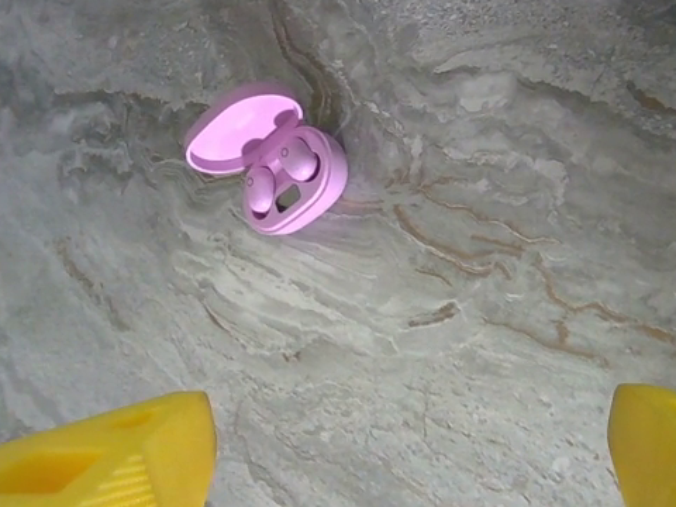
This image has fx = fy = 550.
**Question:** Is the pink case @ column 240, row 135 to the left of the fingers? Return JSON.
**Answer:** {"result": true}

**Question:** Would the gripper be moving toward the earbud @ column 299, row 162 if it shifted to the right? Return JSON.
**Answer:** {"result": false}

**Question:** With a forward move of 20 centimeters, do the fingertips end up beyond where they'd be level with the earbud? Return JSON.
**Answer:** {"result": true}

